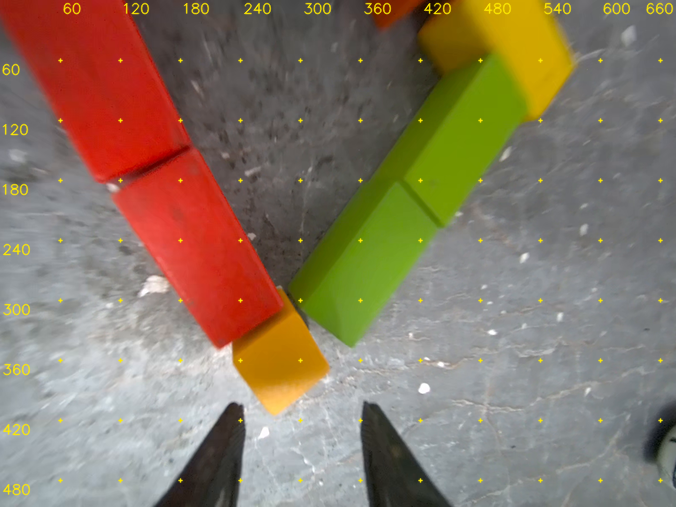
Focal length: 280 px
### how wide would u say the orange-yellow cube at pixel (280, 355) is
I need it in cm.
2.9

